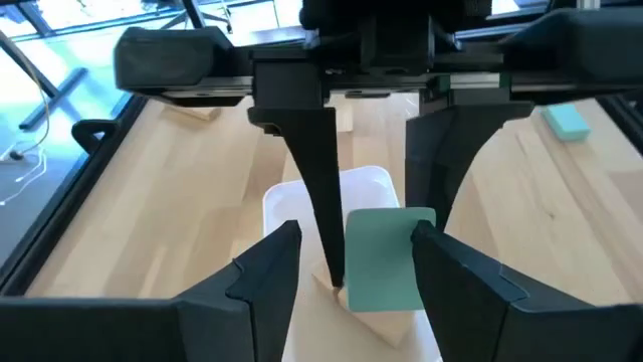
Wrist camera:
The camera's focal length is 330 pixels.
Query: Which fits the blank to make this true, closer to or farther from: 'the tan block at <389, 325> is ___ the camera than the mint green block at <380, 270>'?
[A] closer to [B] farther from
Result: B
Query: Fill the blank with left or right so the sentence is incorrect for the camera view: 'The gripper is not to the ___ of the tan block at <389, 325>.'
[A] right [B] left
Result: B
